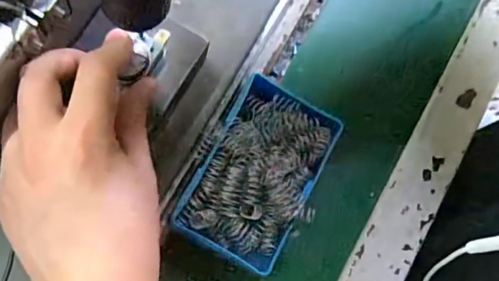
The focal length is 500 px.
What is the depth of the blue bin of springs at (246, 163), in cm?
32.8
